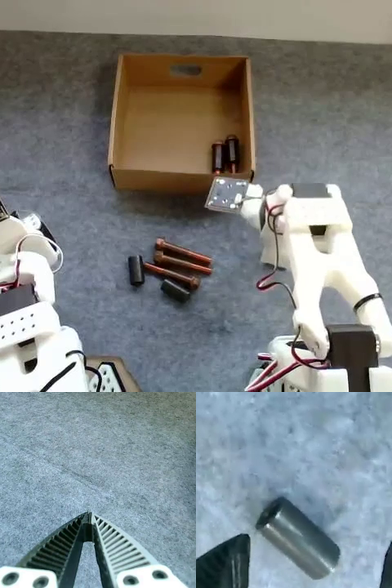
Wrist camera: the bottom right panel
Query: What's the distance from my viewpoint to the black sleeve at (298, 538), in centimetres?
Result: Approx. 15.7 cm
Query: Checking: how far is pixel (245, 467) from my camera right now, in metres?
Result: Approx. 0.146 m
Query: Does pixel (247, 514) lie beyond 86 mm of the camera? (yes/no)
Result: Yes
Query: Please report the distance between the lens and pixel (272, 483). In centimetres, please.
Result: Approx. 15.1 cm
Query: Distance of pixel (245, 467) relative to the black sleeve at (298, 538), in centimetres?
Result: Approx. 4.0 cm
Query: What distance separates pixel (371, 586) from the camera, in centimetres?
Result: Approx. 18.7 cm
